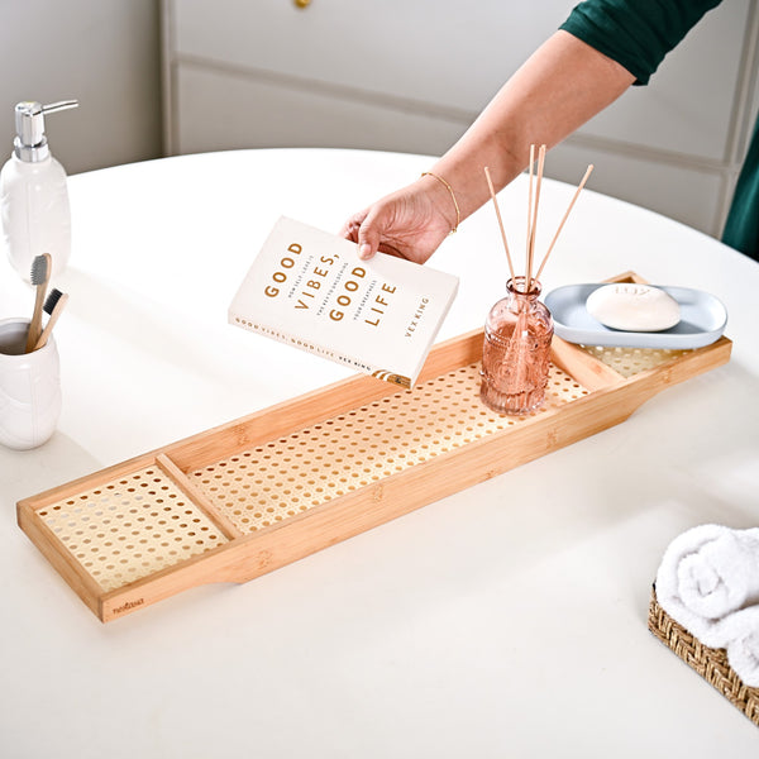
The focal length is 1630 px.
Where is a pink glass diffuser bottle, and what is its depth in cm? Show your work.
Pixel: (516, 351)
Edges: (510, 413), (524, 277)
Span in pixels = √((524 − 510)² + (413 − 277)²) = 137 px
Actual span ≈ 12.7 cm
Depth = focal length × actual span ÷ span in pixels = 1630 × 12.7 ÷ 137 = 151.1 cm
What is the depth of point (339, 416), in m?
1.530
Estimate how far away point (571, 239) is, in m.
1.883
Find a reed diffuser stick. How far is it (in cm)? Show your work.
Pixel: (534, 218)
Edges: (526, 291), (543, 144)
Span in pixels = √((543 − 526)² + (291 − 144)²) = 148 px
Actual span ≈ 13.3 cm
Depth = focal length × actual span ÷ span in pixels = 1630 × 13.3 ÷ 148 = 146.5 cm
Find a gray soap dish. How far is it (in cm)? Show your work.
Pixel: (677, 337)
Edges: (553, 316), (726, 323)
Span in pixels = √((726 − 553)² + (323 − 316)²) = 173 px
Actual span ≈ 17.5 cm
Depth = focal length × actual span ÷ span in pixels = 1630 × 17.5 ÷ 173 = 164.9 cm
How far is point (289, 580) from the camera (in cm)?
136.5
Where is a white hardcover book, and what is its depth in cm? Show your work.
Pixel: (343, 302)
Edges: (247, 275), (437, 330)
Span in pixels = √((437 − 247)² + (330 − 275)²) = 198 px
Actual span ≈ 17.7 cm
Depth = focal length × actual span ÷ span in pixels = 1630 × 17.7 ÷ 198 = 145.7 cm
